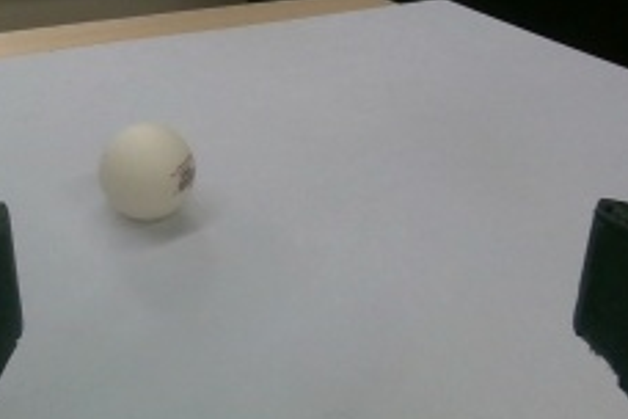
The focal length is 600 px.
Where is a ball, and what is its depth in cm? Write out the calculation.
Position in the image: (147, 172)
Opposite edges: (147, 122), (147, 221)
Size in pixels = 221 - 122 = 99 px
Physical size ≈ 4.0 cm
Depth = focal length × physical size / size in pixels = 600 × 4.0 / 99 = 24.2 cm
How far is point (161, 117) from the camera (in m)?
0.331
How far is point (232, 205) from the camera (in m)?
0.269
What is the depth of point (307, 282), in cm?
23.3
